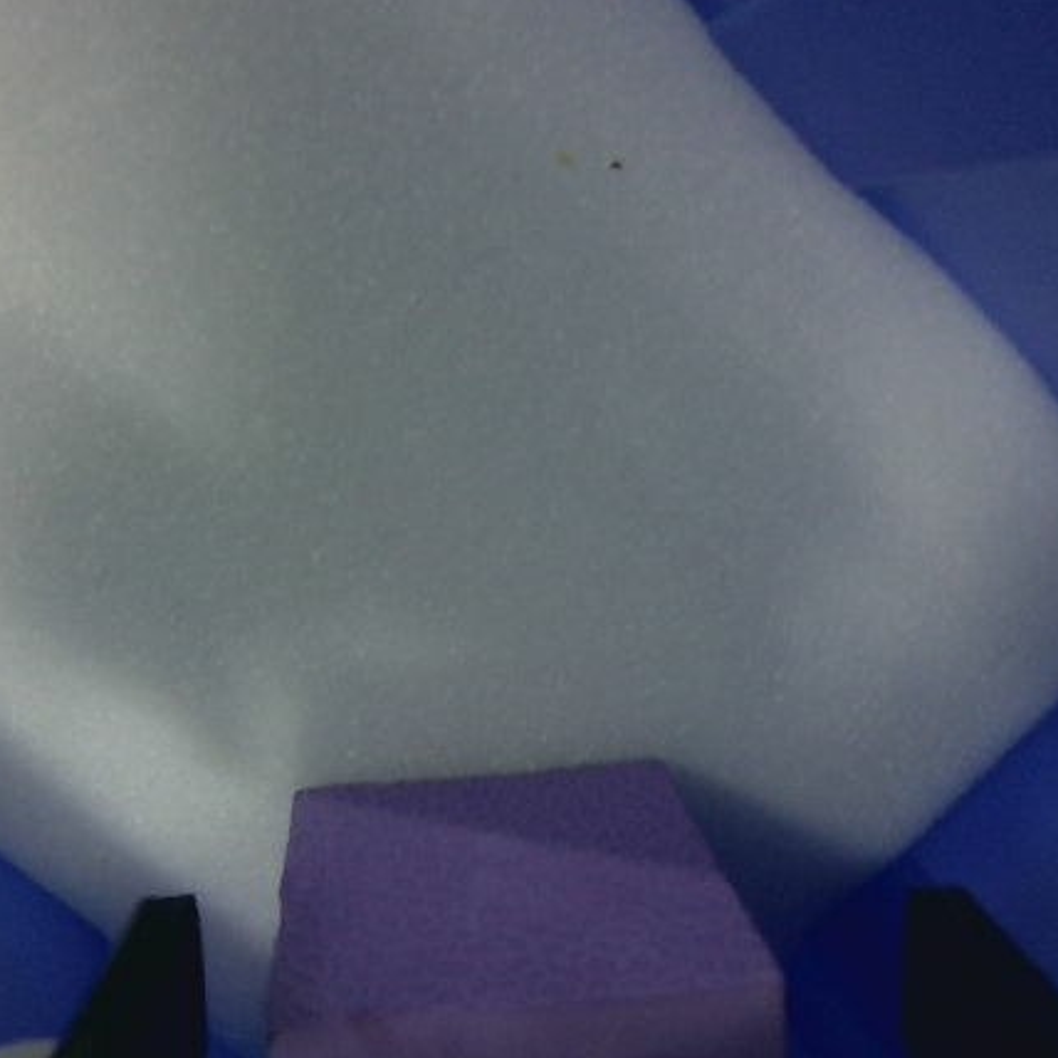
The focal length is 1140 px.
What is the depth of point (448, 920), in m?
0.145
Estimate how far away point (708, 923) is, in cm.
14.1
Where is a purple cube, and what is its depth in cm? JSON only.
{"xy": [510, 928], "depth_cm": 14.3}
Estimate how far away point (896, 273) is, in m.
0.174
